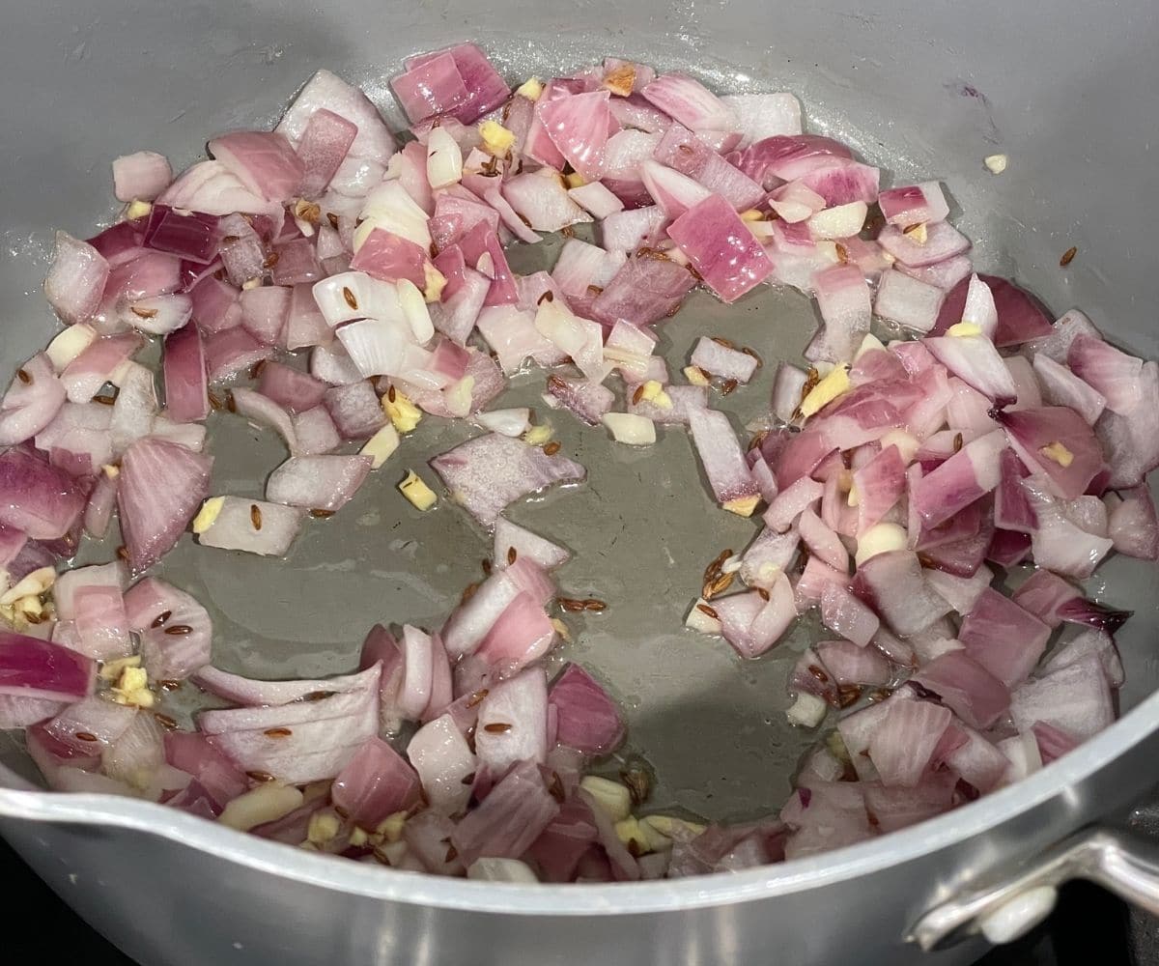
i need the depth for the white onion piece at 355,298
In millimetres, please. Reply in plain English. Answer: Approximately 361 millimetres.
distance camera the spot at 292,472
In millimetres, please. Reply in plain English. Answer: 353 millimetres from the camera.
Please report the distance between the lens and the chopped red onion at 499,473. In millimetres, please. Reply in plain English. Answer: 353 millimetres.
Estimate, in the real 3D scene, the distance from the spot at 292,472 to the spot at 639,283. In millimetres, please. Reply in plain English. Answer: ~79 millimetres
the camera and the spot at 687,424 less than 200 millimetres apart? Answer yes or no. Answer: no
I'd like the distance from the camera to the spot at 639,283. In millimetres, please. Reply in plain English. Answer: The camera is 370 millimetres from the spot at 639,283.
